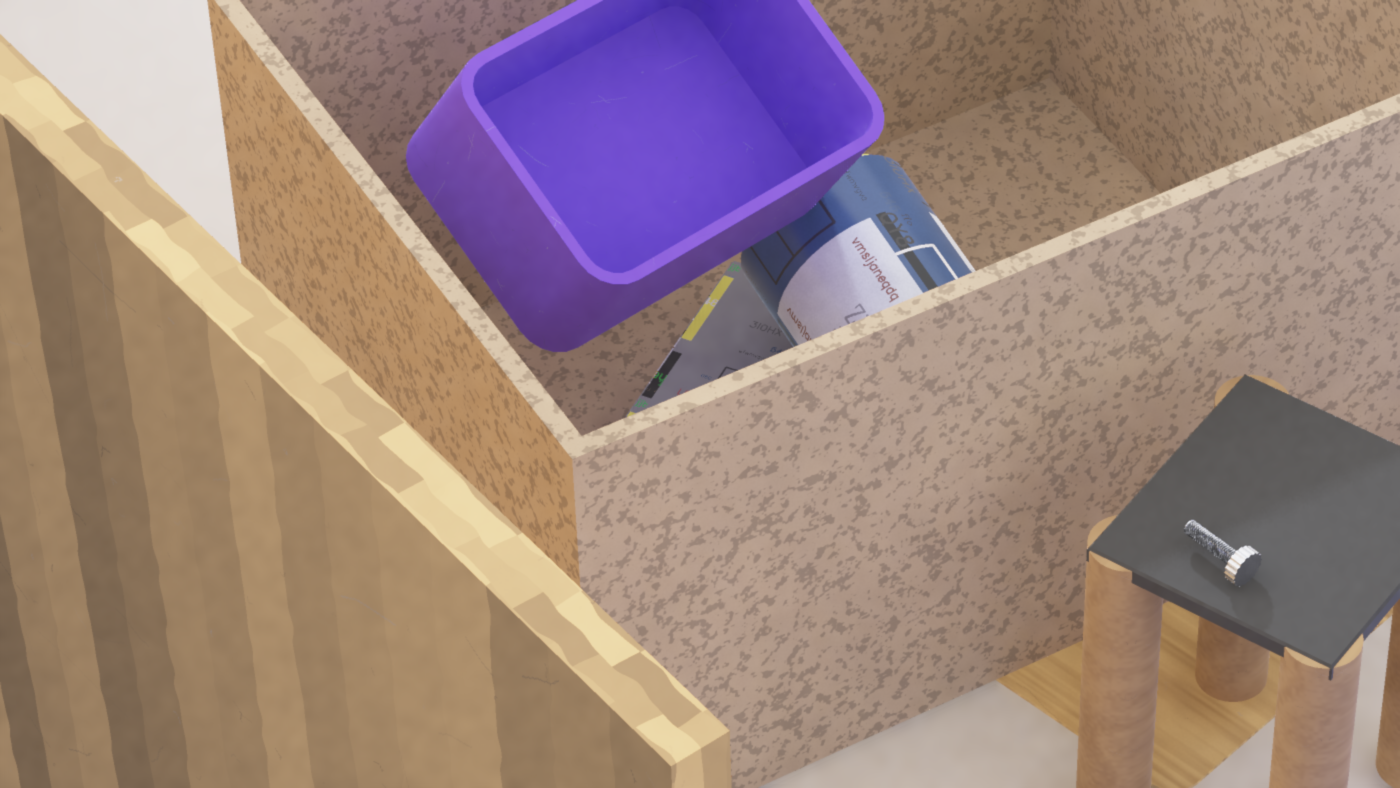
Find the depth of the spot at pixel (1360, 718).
1.86 m
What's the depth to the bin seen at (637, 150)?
1.88 m
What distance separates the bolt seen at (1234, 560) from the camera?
1.69 m
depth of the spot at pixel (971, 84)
2.10 m
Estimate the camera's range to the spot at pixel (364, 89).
1.91 m
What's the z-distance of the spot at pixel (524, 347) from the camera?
2.01 m
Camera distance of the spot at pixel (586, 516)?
1.68 m
